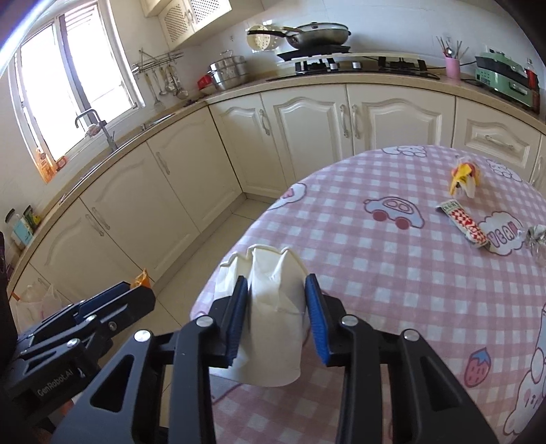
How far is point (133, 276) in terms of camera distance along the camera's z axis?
0.953m

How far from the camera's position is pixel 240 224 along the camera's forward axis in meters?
1.396

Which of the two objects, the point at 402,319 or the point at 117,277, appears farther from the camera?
the point at 117,277

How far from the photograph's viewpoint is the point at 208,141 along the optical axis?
115.1 centimetres

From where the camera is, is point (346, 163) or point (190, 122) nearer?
point (346, 163)

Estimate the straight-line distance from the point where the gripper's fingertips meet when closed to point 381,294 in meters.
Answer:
0.084

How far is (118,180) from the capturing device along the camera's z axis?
0.775 metres

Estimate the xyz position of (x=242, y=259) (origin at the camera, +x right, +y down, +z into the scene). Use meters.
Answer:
(-0.022, 0.021, 0.143)

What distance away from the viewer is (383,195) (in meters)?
0.221

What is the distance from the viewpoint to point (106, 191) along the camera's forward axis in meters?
0.739

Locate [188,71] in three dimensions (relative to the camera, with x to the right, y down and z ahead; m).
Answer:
(-0.742, -1.338, 1.304)

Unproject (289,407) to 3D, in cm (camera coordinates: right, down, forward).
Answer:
(0.9, 11.9, 10.2)

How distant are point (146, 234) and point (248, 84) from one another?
1.007m

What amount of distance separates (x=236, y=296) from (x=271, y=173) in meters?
1.169

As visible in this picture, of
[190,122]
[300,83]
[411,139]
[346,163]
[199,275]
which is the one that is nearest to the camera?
[346,163]

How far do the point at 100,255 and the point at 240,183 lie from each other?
1036 millimetres

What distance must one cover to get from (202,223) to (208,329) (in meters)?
1.297

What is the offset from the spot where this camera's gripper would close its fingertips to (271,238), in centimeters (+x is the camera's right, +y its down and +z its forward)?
(-0.5, -2.7, 8.8)

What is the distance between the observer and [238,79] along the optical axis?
1197 mm

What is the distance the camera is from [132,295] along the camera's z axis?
0.347 feet

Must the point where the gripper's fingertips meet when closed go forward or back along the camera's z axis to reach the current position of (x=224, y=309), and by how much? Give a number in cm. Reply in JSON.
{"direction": "back", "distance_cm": 3.8}

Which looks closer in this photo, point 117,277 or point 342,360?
point 342,360

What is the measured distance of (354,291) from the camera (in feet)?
0.505

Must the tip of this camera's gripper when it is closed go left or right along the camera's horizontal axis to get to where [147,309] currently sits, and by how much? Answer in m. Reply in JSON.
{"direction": "left", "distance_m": 0.085}

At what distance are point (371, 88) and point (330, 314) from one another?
30.74 inches

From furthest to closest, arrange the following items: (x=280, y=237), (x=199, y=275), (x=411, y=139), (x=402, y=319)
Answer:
(x=199, y=275) → (x=411, y=139) → (x=280, y=237) → (x=402, y=319)

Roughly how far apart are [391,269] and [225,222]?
1369mm
